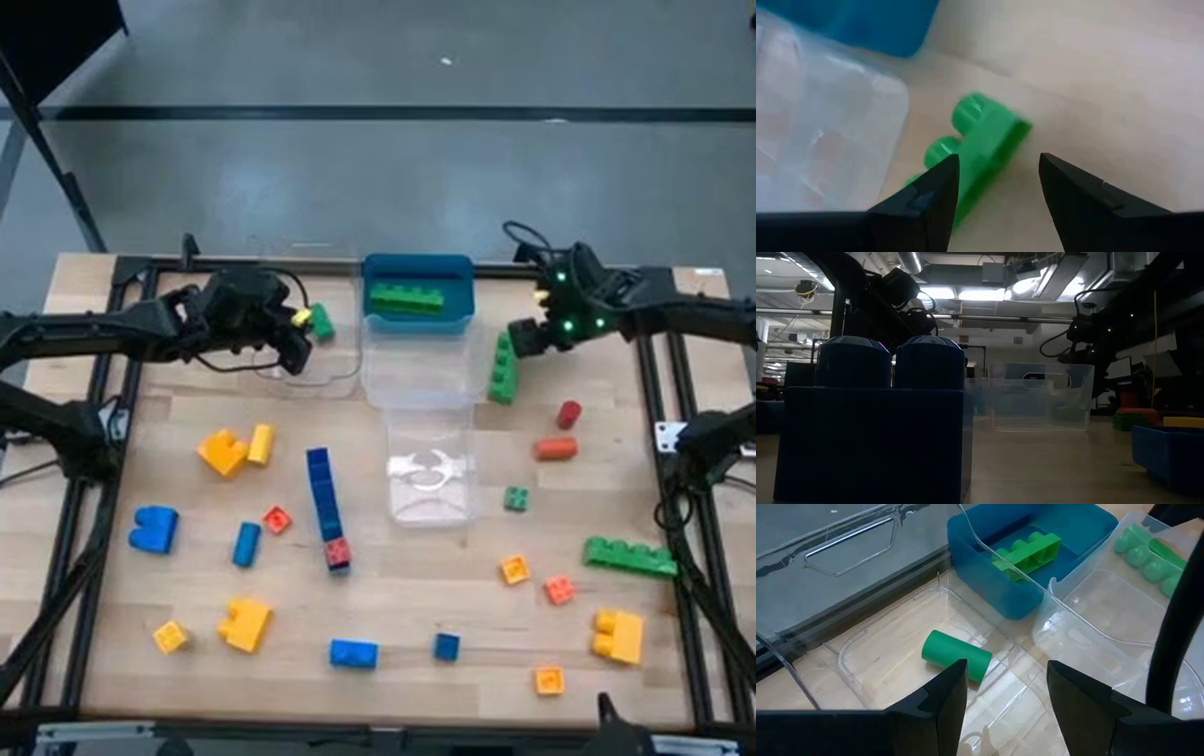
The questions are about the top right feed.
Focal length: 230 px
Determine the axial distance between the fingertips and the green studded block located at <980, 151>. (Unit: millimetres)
roughly 13 mm
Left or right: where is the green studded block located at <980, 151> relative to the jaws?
left
